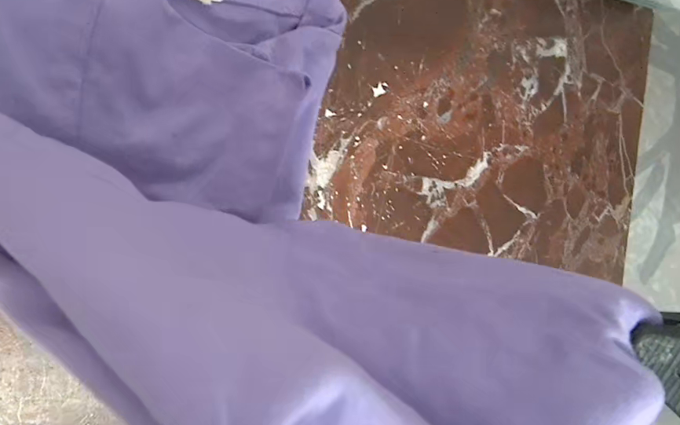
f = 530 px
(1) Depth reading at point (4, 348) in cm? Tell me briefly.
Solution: Somewhere near 25.6 centimetres.
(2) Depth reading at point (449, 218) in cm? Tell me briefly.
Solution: Somewhere near 47.7 centimetres.
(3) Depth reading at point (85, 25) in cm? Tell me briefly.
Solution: Somewhere near 25.2 centimetres.
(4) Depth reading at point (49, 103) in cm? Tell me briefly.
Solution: Somewhere near 24.7 centimetres.
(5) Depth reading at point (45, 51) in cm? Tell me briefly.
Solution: Somewhere near 24.2 centimetres.
